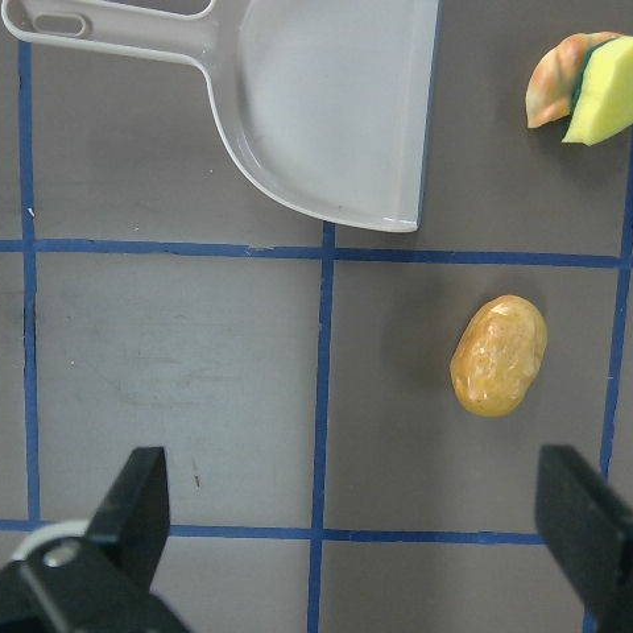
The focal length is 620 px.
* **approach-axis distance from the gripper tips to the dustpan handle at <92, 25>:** 28.5 cm
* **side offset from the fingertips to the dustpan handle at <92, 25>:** left by 16.0 cm
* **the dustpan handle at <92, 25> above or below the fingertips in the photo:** above
